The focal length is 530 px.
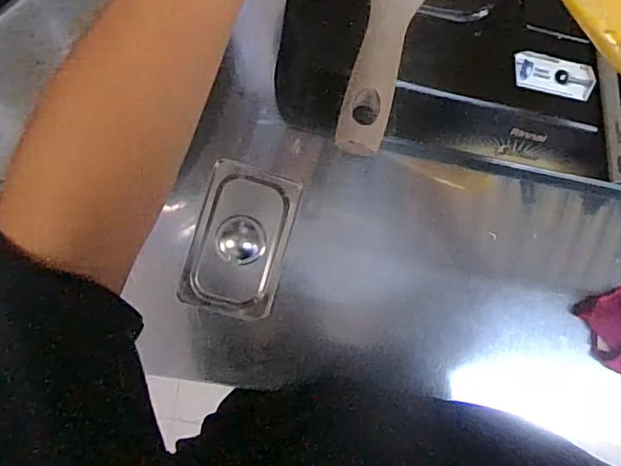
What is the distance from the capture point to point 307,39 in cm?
57.3

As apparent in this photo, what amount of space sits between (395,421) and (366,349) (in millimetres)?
162

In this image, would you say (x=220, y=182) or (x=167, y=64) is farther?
(x=220, y=182)

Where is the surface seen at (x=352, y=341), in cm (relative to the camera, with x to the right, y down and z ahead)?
(5.1, 13.1, 63.0)

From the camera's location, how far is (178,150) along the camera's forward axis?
0.280 metres

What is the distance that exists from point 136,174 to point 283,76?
0.378 m

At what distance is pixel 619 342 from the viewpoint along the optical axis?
2.031 ft

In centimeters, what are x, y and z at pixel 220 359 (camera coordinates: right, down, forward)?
(-10.1, 14.3, 60.3)

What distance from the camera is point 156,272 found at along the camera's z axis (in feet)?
1.929

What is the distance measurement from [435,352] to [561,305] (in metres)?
0.176

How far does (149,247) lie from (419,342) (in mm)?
330

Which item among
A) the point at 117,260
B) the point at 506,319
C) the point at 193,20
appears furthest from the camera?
the point at 506,319

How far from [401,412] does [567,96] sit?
374 millimetres

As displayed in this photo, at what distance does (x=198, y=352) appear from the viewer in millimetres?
598

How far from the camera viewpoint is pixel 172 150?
0.899ft

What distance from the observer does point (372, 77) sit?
36.4 cm

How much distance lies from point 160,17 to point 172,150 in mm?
65

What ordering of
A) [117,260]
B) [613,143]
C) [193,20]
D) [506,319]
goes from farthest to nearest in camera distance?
[506,319], [613,143], [117,260], [193,20]

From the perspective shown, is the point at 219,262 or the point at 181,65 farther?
the point at 219,262

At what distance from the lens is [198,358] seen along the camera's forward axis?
1.961 ft

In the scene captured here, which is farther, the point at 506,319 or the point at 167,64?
the point at 506,319

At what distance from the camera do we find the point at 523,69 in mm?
551

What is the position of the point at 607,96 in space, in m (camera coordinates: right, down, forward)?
(0.317, -0.146, 0.540)
